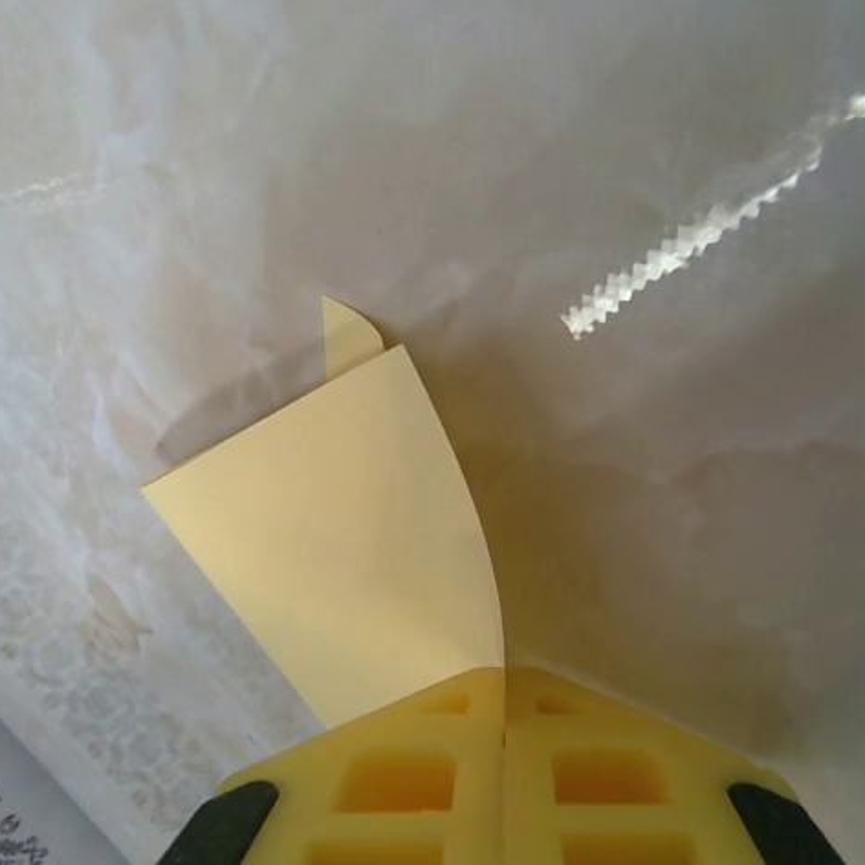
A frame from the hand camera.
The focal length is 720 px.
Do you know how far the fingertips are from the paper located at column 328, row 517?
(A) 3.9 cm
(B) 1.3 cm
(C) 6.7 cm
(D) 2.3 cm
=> A
